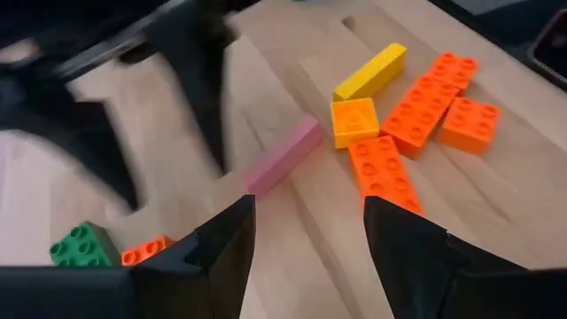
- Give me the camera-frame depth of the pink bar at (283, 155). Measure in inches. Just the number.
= 8.2
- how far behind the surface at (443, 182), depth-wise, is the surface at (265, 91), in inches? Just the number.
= 2.9
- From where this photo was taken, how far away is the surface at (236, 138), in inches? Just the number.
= 9.9
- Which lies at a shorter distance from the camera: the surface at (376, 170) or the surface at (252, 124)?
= surface at (376, 170)
